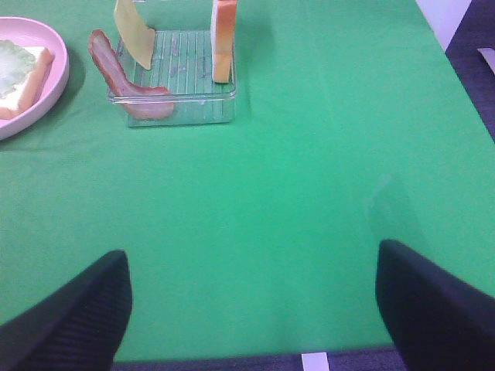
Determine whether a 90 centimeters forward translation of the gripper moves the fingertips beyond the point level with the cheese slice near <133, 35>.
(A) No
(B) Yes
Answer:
(B)
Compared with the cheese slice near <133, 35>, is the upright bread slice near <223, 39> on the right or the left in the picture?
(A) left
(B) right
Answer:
(B)
